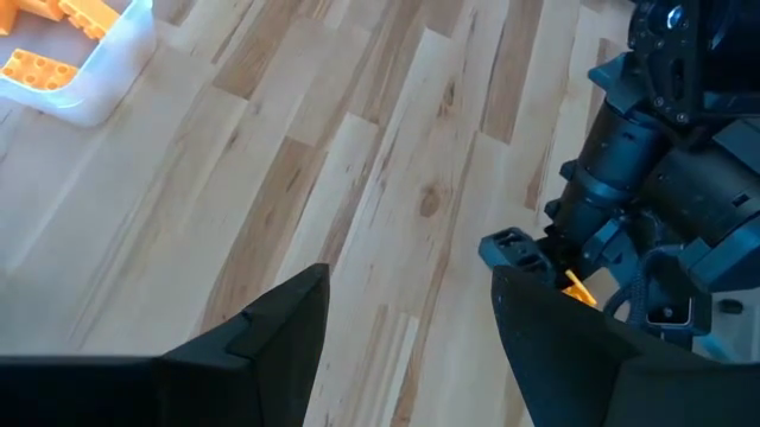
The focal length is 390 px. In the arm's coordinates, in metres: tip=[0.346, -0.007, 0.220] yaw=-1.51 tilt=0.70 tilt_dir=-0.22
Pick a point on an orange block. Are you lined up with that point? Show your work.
Orange block: pixel (93, 17)
Where the gripper would land if lowered straight down: (333, 323)
Offset right in the image ≈ -0.214 m
Offset up in the image ≈ 0.242 m
Image right, in the arm's axes = (cos(yaw), sin(yaw)) = (cos(-1.51), sin(-1.51)) = (0.061, -0.998)
Image up, in the arm's axes = (-sin(yaw), cos(yaw)) = (0.998, 0.061)
Move = offset right · image right + offset up · image up = -0.214 · (0.061, -0.998) + 0.242 · (0.998, 0.061) = (0.228, 0.228) m
New position = tip + move = (0.346, -0.007) + (0.228, 0.228) = (0.574, 0.221) m
Distance to move = √(0.228² + 0.228²) = 0.322 m
Lined up (within 0.02 m)? 0.322 ≥ 0.02, so no
